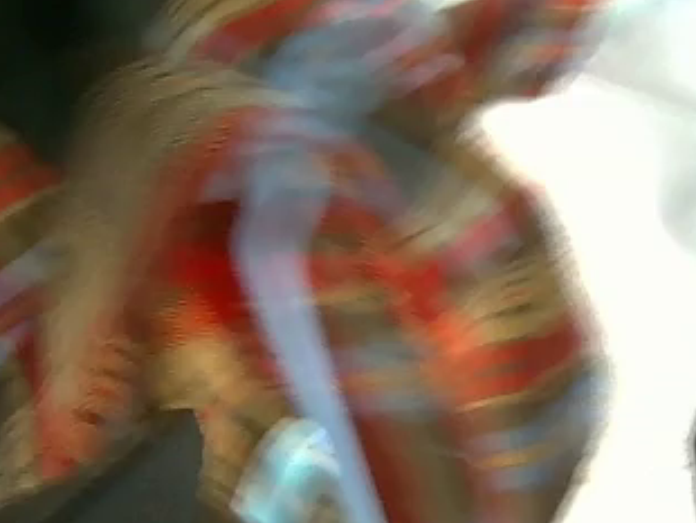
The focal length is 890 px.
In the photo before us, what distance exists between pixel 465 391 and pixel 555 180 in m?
0.158

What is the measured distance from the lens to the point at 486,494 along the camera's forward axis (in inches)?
10.49

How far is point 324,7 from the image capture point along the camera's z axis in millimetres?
309

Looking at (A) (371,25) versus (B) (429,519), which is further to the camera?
(A) (371,25)

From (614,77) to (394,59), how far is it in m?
0.145

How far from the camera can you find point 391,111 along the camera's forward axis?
0.954ft

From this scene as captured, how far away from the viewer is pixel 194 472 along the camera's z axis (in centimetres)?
14.7

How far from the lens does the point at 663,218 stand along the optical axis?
0.361 meters

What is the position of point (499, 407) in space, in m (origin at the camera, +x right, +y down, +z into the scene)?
(0.047, 0.046, 0.270)

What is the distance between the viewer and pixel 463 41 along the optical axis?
0.350 m

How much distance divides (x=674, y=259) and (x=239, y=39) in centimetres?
19.1

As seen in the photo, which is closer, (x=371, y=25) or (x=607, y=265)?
(x=371, y=25)

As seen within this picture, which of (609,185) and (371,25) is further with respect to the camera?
(609,185)

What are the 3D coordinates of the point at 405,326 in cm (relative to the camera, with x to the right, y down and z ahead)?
(1.6, 1.9, 25.3)

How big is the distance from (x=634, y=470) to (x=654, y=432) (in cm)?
1.8

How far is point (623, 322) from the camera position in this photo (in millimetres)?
355

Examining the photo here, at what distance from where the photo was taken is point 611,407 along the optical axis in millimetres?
341
